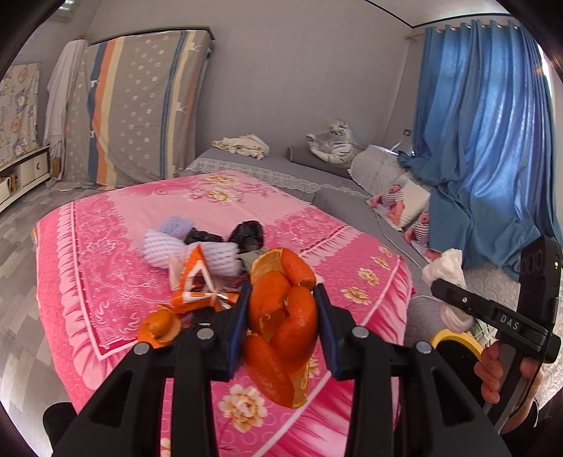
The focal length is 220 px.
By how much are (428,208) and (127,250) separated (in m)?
1.43

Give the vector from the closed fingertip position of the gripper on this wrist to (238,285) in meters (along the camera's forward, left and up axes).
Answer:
(0.140, 0.055, -0.024)

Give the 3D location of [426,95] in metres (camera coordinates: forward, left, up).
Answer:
(1.422, -1.436, 1.432)

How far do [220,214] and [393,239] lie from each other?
0.95 meters

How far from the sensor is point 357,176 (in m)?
2.18

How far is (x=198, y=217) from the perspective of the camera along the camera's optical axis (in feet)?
1.55

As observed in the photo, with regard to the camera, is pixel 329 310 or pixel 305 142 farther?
pixel 305 142

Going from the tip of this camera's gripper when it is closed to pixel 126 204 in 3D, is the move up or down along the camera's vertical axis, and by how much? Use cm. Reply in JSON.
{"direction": "up", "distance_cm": 12.2}

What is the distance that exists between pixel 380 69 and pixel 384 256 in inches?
106.31

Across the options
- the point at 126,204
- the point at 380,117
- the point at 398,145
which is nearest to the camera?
the point at 126,204

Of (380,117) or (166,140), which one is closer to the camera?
(166,140)

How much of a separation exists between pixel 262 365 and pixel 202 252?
0.20 m

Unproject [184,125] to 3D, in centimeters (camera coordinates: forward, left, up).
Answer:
(159.5, 87.0, 101.6)

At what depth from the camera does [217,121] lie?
6.713 feet

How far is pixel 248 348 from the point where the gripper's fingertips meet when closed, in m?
0.05

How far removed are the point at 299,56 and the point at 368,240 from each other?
2.33 metres

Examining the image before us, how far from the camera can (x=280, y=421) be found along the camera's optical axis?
0.16 metres

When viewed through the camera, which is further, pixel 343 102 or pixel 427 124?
pixel 343 102

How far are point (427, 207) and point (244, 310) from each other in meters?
1.42

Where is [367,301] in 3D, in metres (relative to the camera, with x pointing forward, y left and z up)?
(0.345, -0.148, -0.108)

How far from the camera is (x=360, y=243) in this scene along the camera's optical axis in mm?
539

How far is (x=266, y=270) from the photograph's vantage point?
0.12 metres

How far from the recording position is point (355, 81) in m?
1.94

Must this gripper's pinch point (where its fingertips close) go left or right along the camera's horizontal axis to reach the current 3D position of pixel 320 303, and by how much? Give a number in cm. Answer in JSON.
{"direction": "right", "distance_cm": 1.8}

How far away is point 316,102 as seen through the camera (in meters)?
2.07

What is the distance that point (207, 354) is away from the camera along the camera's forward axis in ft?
0.21

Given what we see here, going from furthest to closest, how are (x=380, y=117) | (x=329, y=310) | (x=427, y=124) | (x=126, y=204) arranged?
(x=380, y=117) → (x=427, y=124) → (x=126, y=204) → (x=329, y=310)
